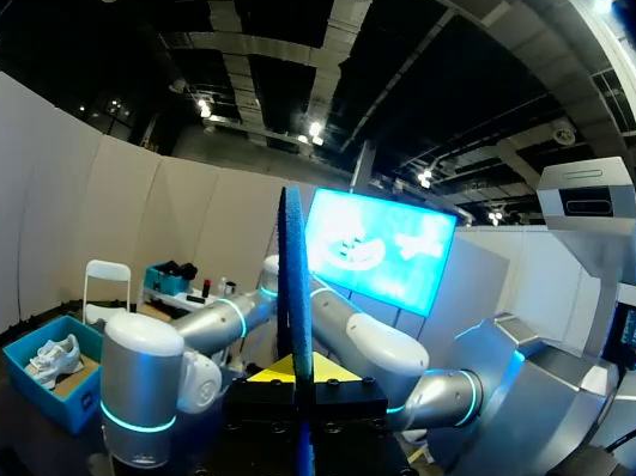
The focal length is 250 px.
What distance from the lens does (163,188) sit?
2348mm

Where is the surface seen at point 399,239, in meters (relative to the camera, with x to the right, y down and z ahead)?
(0.521, 0.007, 1.564)

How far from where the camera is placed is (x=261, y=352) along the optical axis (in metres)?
2.23

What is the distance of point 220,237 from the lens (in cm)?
228.7

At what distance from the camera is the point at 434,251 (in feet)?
4.72

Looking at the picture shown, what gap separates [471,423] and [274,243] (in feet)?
6.77

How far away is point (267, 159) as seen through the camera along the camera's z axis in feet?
23.22

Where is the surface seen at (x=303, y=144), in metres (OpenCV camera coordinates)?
(-0.395, -2.737, 7.004)

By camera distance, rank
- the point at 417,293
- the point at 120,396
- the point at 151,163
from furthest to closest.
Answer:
the point at 151,163, the point at 417,293, the point at 120,396

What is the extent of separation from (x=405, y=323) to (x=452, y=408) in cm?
204.4

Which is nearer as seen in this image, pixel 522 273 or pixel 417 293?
pixel 417 293

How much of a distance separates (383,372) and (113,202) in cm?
278.0

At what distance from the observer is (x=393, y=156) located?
6.57 m

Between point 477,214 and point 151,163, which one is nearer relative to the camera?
point 151,163

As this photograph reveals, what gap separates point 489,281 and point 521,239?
723 mm

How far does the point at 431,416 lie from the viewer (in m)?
0.33

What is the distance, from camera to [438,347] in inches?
85.14

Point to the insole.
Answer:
(292,275)
